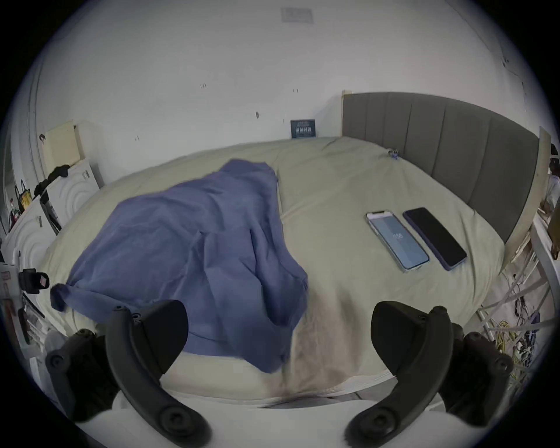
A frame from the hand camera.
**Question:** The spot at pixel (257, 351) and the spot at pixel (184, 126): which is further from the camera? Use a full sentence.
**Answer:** Checking the spot at pixel (257, 351) against the spot at pixel (184, 126), the farther from the camera turns out to be the spot at pixel (184, 126).

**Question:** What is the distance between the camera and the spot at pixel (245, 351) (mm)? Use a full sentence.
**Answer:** The distance from the camera to the spot at pixel (245, 351) is 140mm.

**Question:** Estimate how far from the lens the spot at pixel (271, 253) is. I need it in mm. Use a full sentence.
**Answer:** The camera is separated from the spot at pixel (271, 253) by 234mm.

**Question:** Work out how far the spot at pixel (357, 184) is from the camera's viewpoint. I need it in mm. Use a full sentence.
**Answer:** The spot at pixel (357, 184) lies at roughly 393mm from the camera.

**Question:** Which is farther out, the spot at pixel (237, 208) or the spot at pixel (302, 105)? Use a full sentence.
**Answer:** Looking at the spot at pixel (237, 208) and the spot at pixel (302, 105), the one further back is the spot at pixel (302, 105).

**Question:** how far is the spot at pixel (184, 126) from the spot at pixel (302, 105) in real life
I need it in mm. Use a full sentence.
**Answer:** The vector from the spot at pixel (302, 105) to the spot at pixel (184, 126) has a length of 841mm.

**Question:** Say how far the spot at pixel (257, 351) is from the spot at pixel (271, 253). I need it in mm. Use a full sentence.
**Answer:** The vector from the spot at pixel (257, 351) to the spot at pixel (271, 253) has a length of 131mm.

